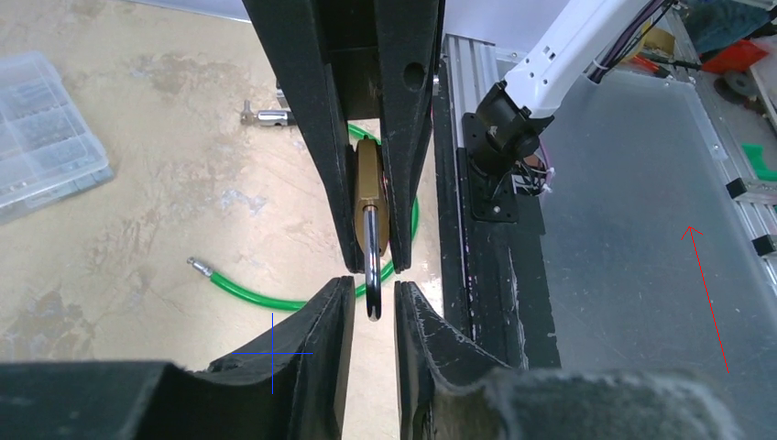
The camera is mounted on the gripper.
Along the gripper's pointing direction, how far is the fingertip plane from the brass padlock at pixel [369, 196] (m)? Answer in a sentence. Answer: I'd say 0.019m.
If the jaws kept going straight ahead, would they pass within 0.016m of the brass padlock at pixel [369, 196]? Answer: No
